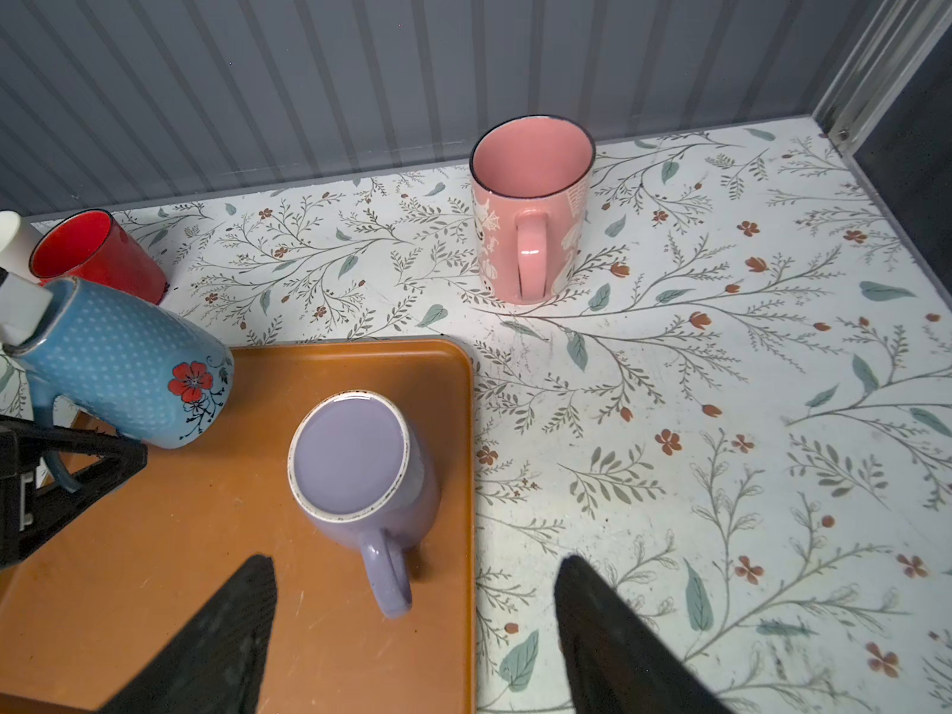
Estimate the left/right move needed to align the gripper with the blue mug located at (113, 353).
left 168 millimetres

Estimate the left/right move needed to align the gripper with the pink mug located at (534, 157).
right 100 millimetres

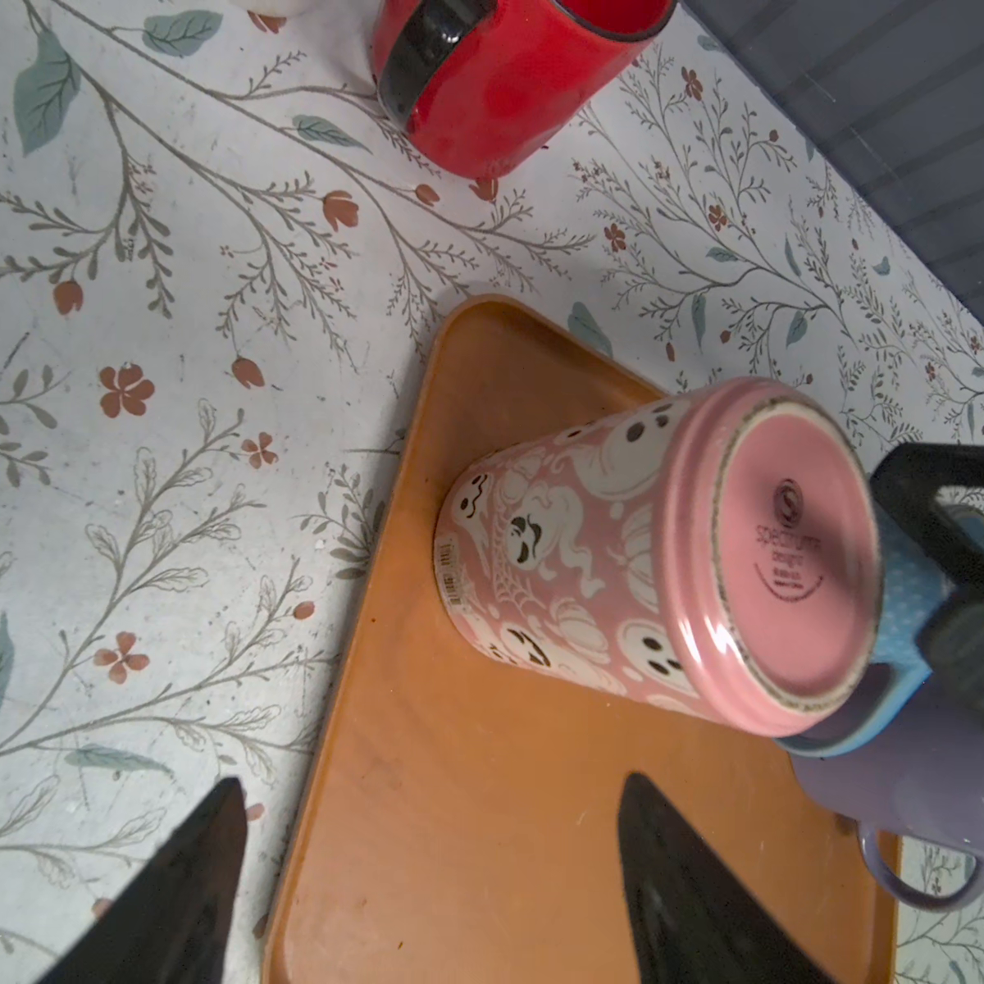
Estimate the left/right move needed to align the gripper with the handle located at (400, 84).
left 7 millimetres

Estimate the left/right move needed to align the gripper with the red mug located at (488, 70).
right 23 millimetres

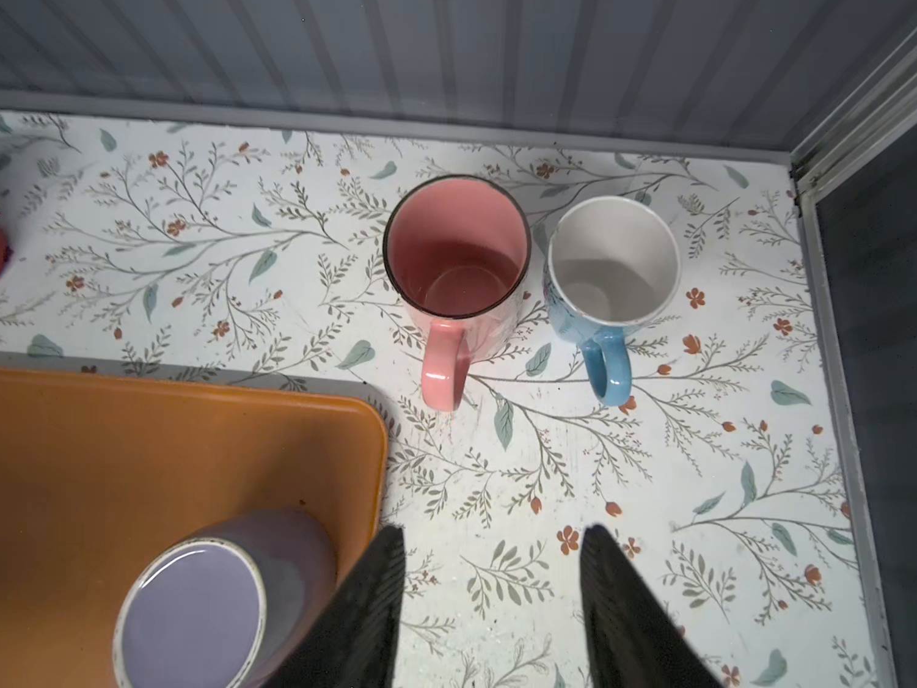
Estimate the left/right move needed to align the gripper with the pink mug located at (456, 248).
left 26 millimetres

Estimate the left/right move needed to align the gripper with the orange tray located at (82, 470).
left 303 millimetres

